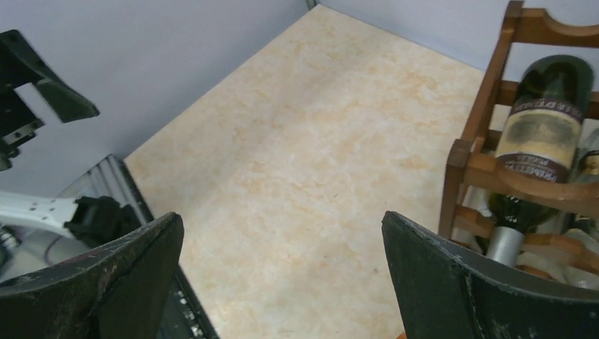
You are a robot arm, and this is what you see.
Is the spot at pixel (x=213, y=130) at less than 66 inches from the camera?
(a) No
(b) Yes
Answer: b
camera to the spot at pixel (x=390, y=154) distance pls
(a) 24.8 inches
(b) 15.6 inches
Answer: a
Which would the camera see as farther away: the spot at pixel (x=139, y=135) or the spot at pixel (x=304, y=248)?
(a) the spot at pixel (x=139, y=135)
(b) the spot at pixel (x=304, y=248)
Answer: a
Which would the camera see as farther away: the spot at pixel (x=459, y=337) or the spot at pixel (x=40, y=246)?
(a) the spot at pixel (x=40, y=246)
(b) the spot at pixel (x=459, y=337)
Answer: a
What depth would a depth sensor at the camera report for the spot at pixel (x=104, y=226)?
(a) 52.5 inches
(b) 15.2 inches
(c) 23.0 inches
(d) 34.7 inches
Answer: c
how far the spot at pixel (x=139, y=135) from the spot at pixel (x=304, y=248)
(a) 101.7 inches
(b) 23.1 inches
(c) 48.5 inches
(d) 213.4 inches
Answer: b
